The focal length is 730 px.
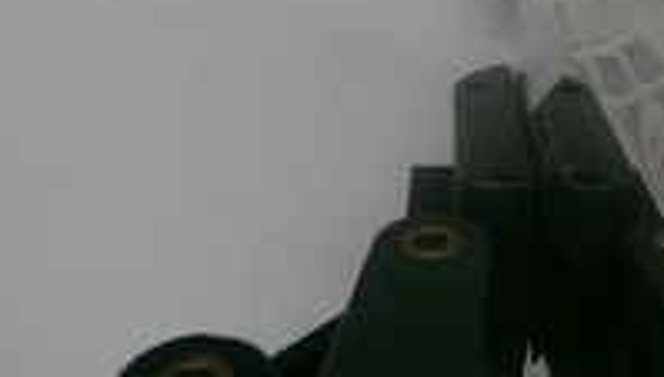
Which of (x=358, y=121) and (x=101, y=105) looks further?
(x=101, y=105)

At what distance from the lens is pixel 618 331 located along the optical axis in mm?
75

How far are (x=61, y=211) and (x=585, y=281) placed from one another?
0.12 meters

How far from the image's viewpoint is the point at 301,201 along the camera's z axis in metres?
0.15

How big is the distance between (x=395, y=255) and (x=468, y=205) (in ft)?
0.04

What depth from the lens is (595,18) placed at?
11.2 centimetres

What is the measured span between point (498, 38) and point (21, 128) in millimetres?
109

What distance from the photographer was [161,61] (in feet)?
0.56

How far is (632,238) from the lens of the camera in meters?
0.07

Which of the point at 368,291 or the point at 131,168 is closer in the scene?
the point at 368,291

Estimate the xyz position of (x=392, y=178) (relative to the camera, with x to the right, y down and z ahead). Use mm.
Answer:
(12, -2, 144)

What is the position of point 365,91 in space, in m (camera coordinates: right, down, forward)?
(0.007, -0.020, 0.152)

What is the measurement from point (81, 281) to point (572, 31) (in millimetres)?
108

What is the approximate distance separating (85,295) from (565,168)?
111 millimetres

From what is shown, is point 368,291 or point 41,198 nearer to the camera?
point 368,291

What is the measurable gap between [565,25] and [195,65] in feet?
0.29

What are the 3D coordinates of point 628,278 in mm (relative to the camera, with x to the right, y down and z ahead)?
(29, 9, 68)

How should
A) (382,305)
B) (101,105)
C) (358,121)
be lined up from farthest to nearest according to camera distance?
(101,105)
(358,121)
(382,305)

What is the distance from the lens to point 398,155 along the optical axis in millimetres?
146

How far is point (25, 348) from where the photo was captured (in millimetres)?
158

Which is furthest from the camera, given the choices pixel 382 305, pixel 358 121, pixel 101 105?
pixel 101 105

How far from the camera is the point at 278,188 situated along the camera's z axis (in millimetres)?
151

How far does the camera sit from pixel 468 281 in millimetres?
67
